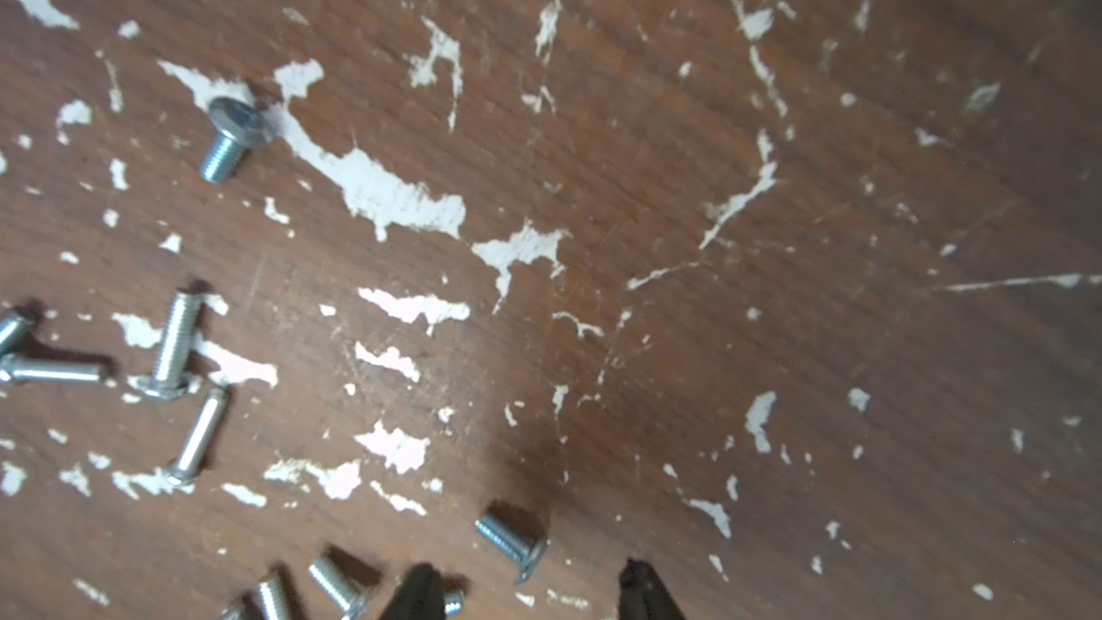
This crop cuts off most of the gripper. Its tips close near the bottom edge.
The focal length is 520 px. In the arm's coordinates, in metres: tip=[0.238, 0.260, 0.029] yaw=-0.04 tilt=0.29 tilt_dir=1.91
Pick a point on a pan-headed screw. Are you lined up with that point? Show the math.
Pan-headed screw: pixel (271, 590)
Going straight down, the gripper lands at: (540, 521)
Error right in the picture ≈ -0.065 m
Error up in the picture ≈ -0.021 m
Picture right, in the arm's axes = (cos(yaw), sin(yaw)) = (cos(-0.04), sin(-0.04)) = (0.999, -0.040)
Picture up, in the arm's axes = (-sin(yaw), cos(yaw)) = (0.040, 0.999)
Move = error right · picture right + error up · picture up = -0.065 · (0.999, -0.040) + (-0.021) · (0.040, 0.999) = (-0.066, -0.018) m
Target = tip + move = (0.238, 0.260) + (-0.066, -0.018) = (0.172, 0.242) m
Length of the move = √((-0.066)² + (-0.018)²) = 0.068 m
Lined up (within 0.02 m)? 0.068 ≥ 0.02, so no
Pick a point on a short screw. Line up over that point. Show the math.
Short screw: pixel (349, 596)
Going straight down, the gripper lands at: (540, 521)
Error right in the picture ≈ -0.044 m
Error up in the picture ≈ -0.018 m
Picture right, in the arm's axes = (cos(yaw), sin(yaw)) = (cos(-0.04), sin(-0.04)) = (0.999, -0.040)
Picture up, in the arm's axes = (-sin(yaw), cos(yaw)) = (0.040, 0.999)
Move = error right · picture right + error up · picture up = -0.044 · (0.999, -0.040) + (-0.018) · (0.040, 0.999) = (-0.045, -0.016) m
Target = tip + move = (0.238, 0.260) + (-0.045, -0.016) = (0.193, 0.244) m
Length of the move = √((-0.045)² + (-0.016)²) = 0.048 m
Lined up before moving (within 0.02 m)? 0.048 ≥ 0.02, so no
